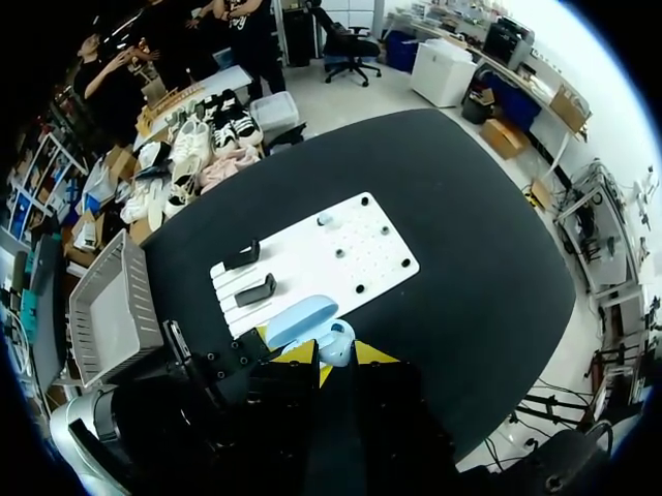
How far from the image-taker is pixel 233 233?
0.348 metres

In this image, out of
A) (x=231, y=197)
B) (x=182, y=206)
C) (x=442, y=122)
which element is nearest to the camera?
(x=231, y=197)

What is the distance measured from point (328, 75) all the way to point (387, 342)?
2.709 m

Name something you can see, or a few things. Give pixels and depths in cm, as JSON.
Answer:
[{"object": "earbud", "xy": [334, 340], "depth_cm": 11.2}, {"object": "open lid", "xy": [299, 314], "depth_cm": 11.8}]

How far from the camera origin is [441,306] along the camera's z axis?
0.306m

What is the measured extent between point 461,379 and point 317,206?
37.8cm

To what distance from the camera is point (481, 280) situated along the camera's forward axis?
318 millimetres

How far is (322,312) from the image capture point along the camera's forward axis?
12.1 centimetres

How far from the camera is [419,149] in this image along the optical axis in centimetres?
41.1

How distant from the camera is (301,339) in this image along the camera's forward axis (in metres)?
0.116

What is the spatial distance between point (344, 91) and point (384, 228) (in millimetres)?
2112

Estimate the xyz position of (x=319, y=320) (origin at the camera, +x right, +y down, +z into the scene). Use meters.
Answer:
(-0.009, 0.034, 0.118)

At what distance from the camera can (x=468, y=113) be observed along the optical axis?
1516 mm

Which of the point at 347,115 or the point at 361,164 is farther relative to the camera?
the point at 347,115

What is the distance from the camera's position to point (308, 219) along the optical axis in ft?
1.129

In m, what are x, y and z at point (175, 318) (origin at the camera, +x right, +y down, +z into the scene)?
(-0.282, 0.105, 0.299)

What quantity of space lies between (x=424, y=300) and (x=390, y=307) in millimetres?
56

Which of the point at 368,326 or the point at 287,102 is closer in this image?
the point at 368,326
